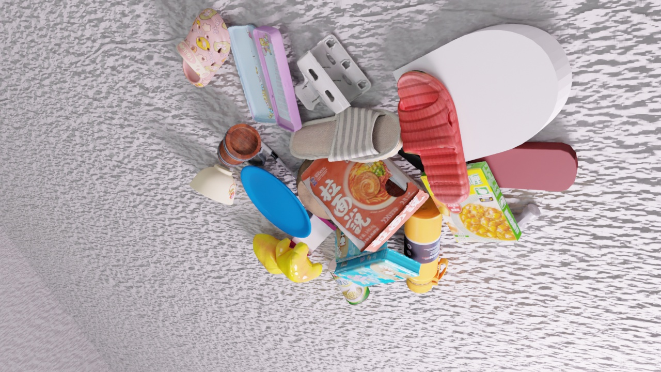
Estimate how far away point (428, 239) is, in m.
0.975
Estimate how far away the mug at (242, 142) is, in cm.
108.7
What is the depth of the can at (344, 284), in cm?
120.3
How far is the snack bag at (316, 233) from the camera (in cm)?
121.4
